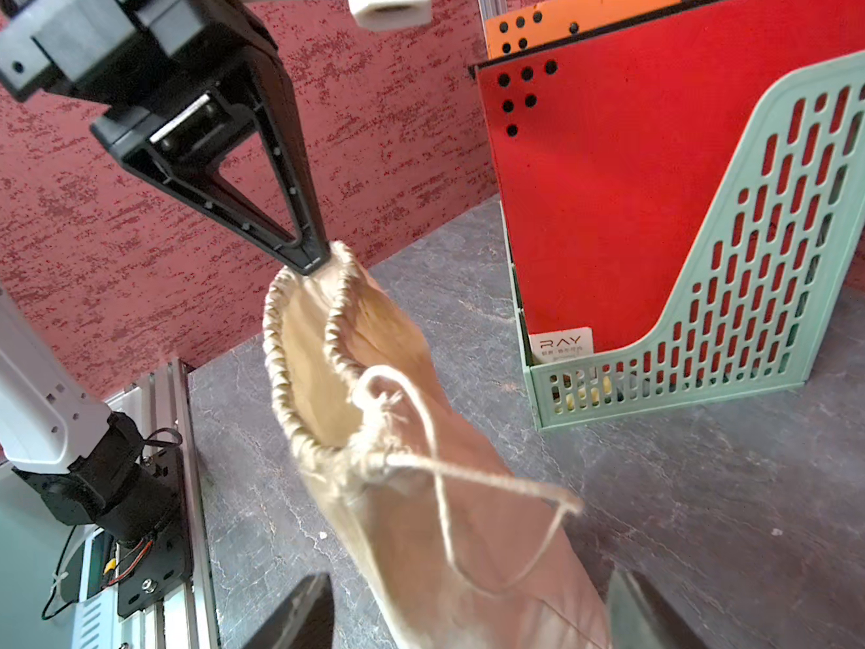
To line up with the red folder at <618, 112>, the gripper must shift right.
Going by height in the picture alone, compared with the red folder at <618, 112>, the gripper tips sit lower.
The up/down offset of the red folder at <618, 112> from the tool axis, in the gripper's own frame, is 8.8 centimeters up.
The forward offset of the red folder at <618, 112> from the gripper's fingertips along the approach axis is 25.9 centimeters.
